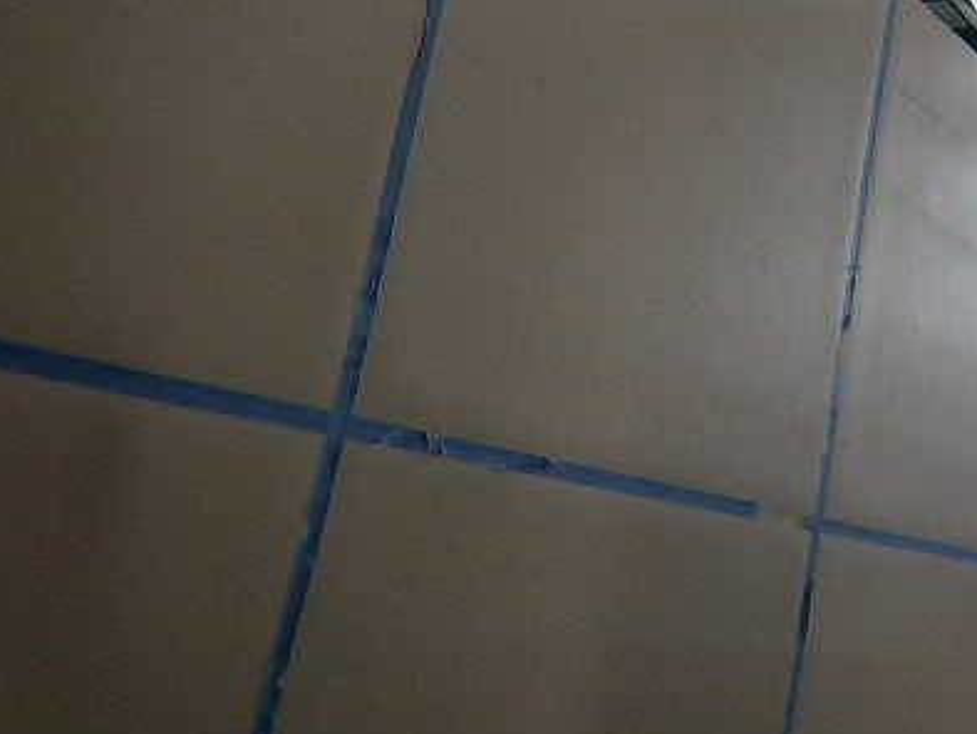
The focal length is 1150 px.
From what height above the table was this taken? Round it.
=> ~40 cm
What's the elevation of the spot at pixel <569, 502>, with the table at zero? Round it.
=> ~0 cm
